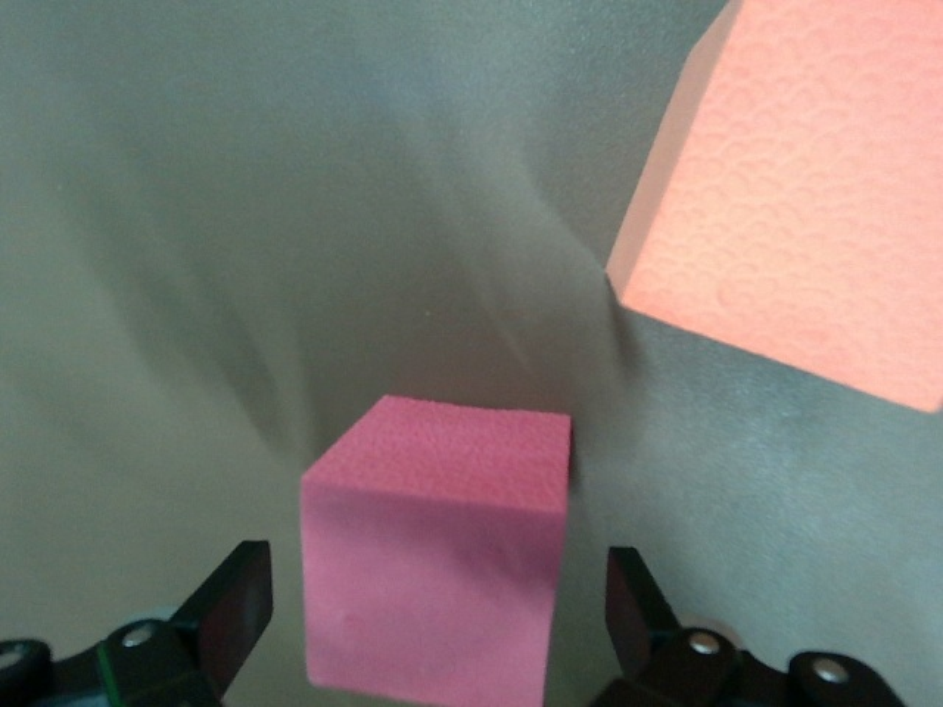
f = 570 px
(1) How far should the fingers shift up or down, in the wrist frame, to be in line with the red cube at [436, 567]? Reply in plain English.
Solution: From the hand camera's perspective, the red cube at [436, 567] is offset from the gripper centerline by 0.7 inches up.
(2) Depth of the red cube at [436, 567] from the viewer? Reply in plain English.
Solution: From where the picture was taken, the red cube at [436, 567] is about 5.1 inches away.
